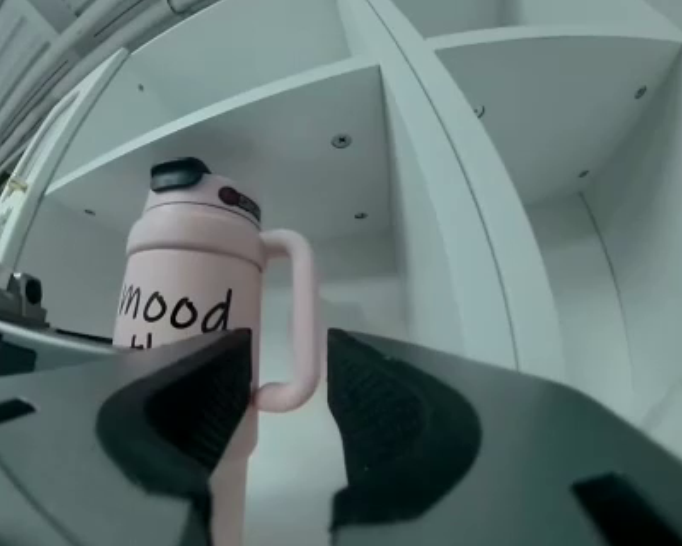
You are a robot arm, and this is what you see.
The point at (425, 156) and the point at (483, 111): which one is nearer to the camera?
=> The point at (425, 156)
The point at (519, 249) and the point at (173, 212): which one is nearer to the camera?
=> The point at (519, 249)
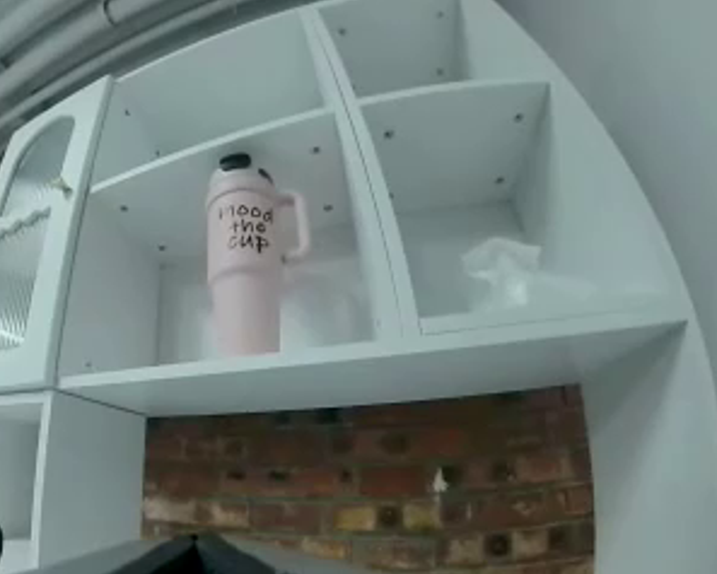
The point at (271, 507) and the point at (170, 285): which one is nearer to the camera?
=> The point at (271, 507)
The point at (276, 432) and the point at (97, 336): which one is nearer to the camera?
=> The point at (97, 336)
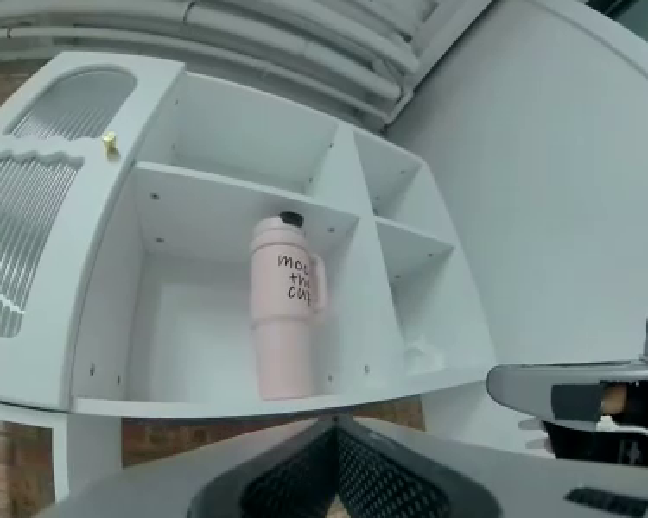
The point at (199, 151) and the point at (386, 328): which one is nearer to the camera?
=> The point at (386, 328)
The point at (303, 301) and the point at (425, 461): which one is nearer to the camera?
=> The point at (425, 461)
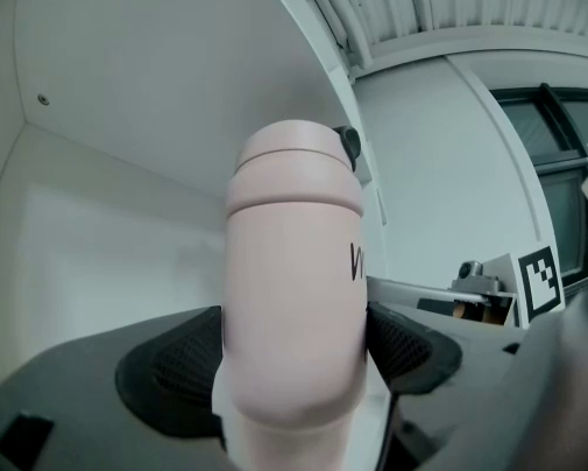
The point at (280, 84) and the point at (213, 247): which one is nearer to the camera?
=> The point at (280, 84)
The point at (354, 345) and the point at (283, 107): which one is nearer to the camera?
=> The point at (354, 345)
